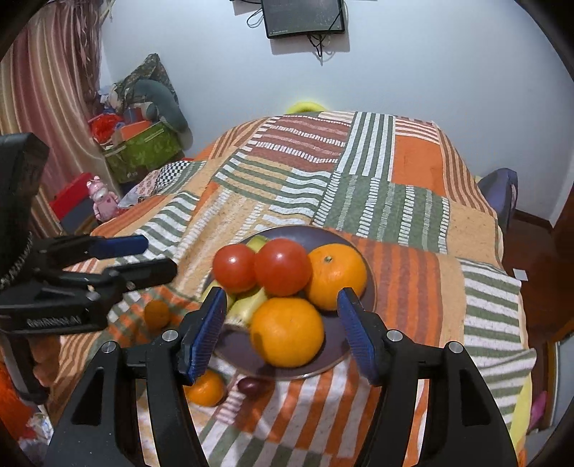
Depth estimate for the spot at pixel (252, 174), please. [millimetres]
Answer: Approx. 397mm.
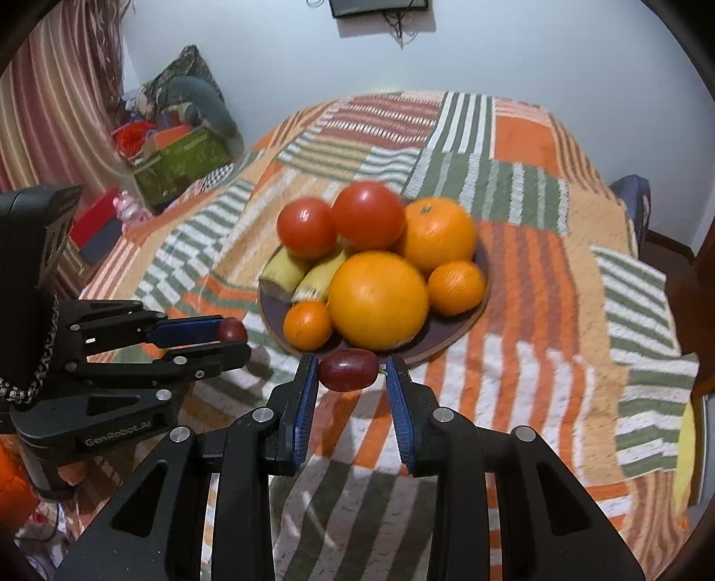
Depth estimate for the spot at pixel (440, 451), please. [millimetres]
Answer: Approx. 66mm.
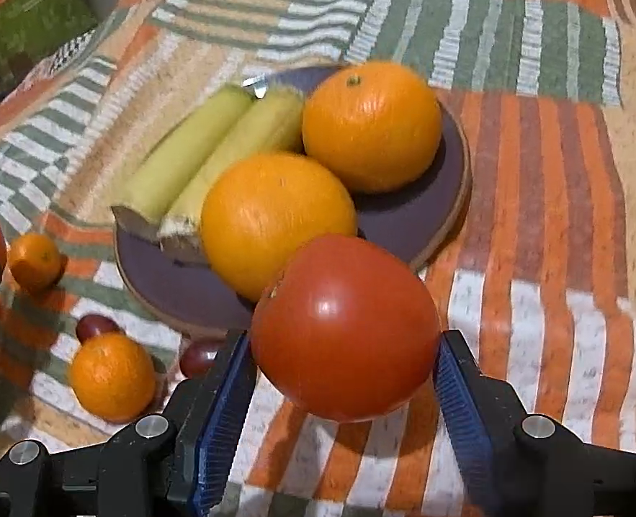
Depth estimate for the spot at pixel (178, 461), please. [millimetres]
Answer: Approx. 70mm.
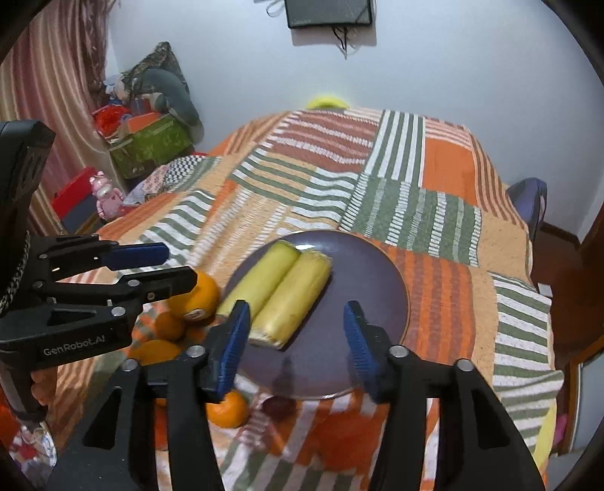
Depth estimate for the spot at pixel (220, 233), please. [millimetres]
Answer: Approx. 309mm.
